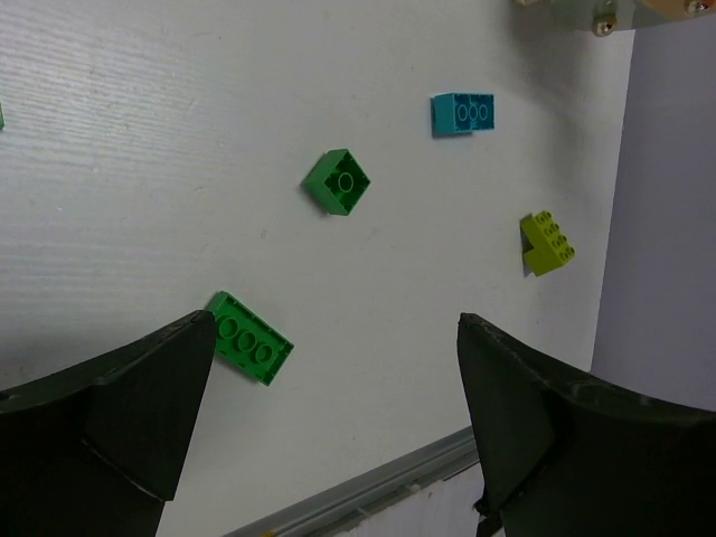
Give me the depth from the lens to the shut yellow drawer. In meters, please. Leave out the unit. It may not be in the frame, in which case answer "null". null
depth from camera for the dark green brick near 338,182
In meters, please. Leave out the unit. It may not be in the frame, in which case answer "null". 0.290
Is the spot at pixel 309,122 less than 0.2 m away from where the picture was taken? Nope.
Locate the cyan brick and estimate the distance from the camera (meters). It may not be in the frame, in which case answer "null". 464,112, 0.375 m
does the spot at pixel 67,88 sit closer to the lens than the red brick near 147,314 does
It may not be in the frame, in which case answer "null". null
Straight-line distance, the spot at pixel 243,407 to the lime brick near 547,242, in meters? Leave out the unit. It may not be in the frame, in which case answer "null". 0.374
